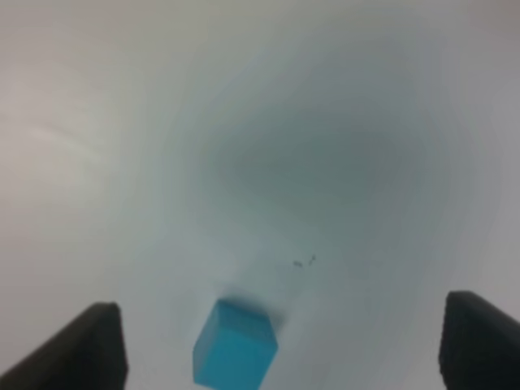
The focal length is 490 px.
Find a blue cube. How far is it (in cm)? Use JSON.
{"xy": [236, 345], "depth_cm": 29.8}
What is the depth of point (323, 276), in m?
0.339
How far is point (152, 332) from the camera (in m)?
0.329
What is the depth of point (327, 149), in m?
0.319
